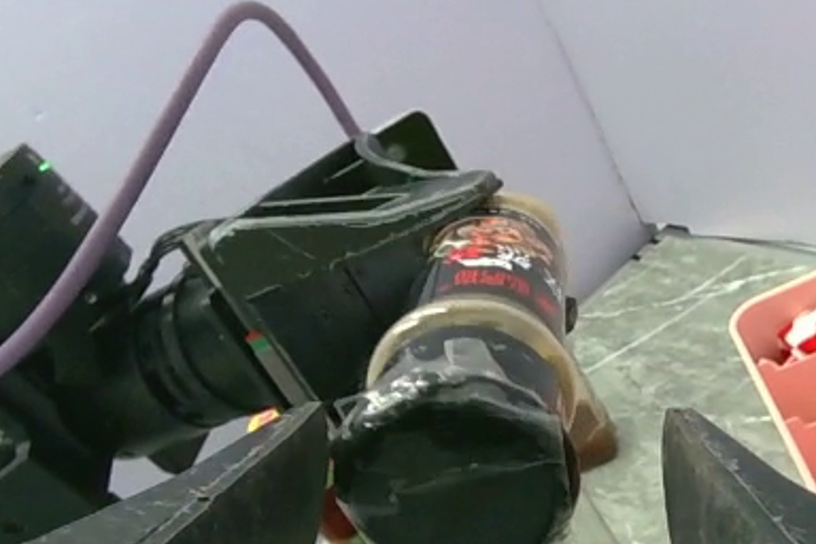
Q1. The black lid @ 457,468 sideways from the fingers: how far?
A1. left 0.4 cm

